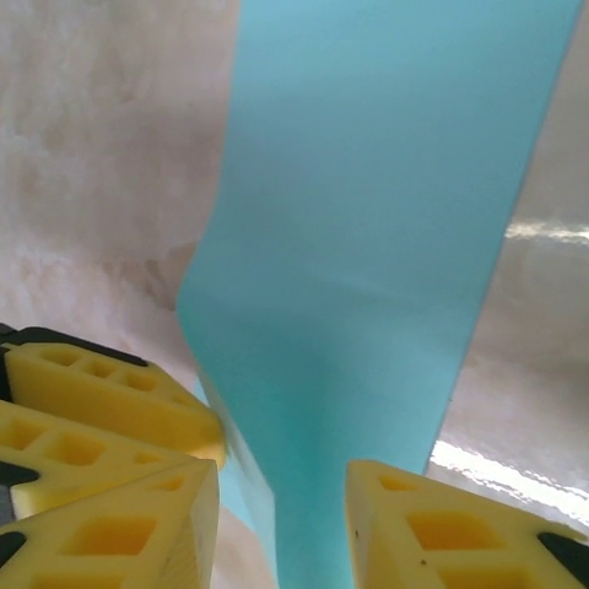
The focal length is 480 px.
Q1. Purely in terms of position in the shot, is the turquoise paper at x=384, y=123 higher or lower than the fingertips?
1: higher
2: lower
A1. 1: higher

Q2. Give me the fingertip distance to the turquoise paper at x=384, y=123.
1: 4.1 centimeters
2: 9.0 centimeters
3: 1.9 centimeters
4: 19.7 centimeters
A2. 2: 9.0 centimeters

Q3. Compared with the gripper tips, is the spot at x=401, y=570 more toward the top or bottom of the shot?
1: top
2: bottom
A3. 2: bottom

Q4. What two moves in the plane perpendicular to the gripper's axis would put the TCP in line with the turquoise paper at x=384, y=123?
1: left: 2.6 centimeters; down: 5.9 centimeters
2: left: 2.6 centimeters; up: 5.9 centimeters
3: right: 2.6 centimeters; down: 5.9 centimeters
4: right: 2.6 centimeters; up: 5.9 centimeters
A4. 4: right: 2.6 centimeters; up: 5.9 centimeters

